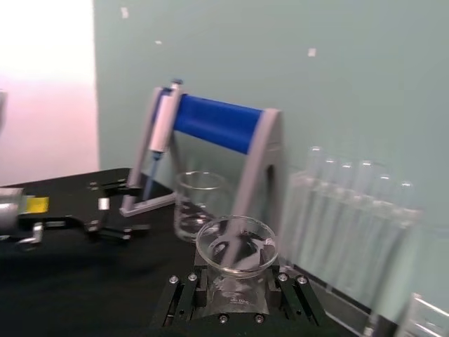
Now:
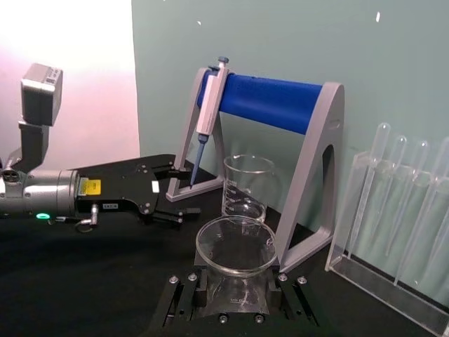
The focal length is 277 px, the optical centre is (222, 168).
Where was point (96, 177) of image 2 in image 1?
[43, 195]
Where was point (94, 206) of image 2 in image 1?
[37, 224]
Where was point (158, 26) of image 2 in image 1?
[118, 42]
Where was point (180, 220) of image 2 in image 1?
[127, 237]
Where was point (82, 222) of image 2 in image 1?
[24, 240]
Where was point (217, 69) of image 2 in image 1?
[171, 90]
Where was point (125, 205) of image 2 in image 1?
[71, 222]
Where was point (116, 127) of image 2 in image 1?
[72, 139]
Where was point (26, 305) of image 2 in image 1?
out of view
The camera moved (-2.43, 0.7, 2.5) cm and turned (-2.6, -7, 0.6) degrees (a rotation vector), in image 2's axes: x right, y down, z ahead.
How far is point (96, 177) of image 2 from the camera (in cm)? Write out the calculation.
In image 1: (43, 195)
Lens distortion: small
Corrected for the turn = (43, 195) rotated by (2.6, 7, -0.6) degrees = (88, 183)
Parallax in x = 88 - 96 = -8 px, too small to triangulate
Depth by eye ≈ 35.0 cm
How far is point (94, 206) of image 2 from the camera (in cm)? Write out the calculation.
In image 1: (37, 224)
Lens distortion: small
Corrected for the turn = (37, 224) rotated by (2.6, 7, -0.6) degrees = (84, 209)
Parallax in x = 84 - 94 = -10 px
Pixels from centre = 84 - 222 = -138 px
Depth = (focal length · move right - pixels from centre · move ahead) / parallax = (277 · (-2.43) - (-138) · 2.5) / (-10) = (-673.11 - (-345)) / (-10) = -328.11 / (-10) = 32.8 cm
